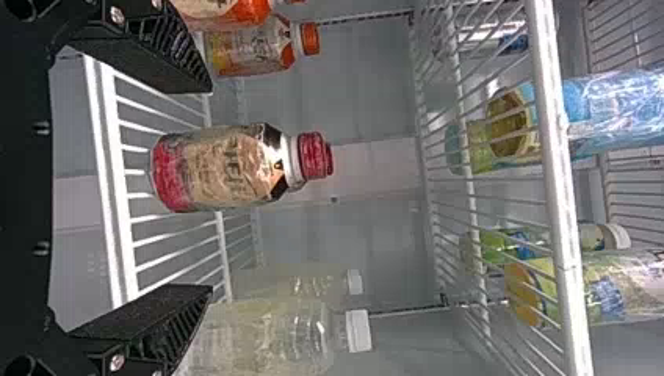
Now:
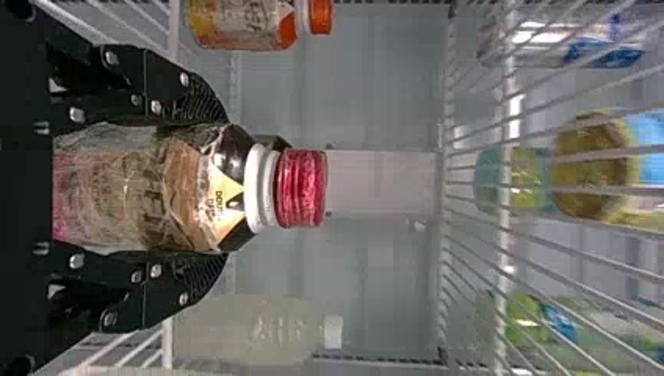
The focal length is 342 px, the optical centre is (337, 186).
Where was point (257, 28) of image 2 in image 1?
[264, 58]
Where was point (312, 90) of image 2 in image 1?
[307, 99]
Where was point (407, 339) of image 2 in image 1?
[415, 291]
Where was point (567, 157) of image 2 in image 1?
[494, 118]
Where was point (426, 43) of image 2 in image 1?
[394, 48]
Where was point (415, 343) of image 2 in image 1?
[422, 294]
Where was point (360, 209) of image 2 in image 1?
[361, 190]
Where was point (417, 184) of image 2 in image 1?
[403, 163]
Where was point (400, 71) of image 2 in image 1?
[376, 73]
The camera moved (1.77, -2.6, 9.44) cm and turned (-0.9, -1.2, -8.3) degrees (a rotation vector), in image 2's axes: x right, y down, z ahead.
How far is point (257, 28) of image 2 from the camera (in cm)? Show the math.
In image 1: (264, 58)
Lens distortion: small
With the camera's turn undone = (264, 58) rotated by (0.9, 1.2, 8.3) degrees = (291, 44)
Shift in x = 291 - 257 = 34 px
Pixels from centre = 291 - 337 = -46 px
Depth = (focal length * move right - pixels from centre * move ahead) / shift = (342 * 1.77 - (-46) * 9.44) / 34 = (605.34 - (-434.24)) / 34 = 1039.58 / 34 = 30.6 cm
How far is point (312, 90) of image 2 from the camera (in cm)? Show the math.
In image 1: (307, 99)
Lens distortion: small
With the camera's turn undone = (307, 99) rotated by (0.9, 1.2, 8.3) degrees = (327, 90)
Shift in x = 327 - 312 = 15 px
Pixels from centre = 327 - 337 = -10 px
Depth = (focal length * move right - pixels from centre * move ahead) / shift = (342 * 1.77 - (-10) * 9.44) / 15 = (605.34 - (-94.4)) / 15 = 699.74 / 15 = 46.6 cm
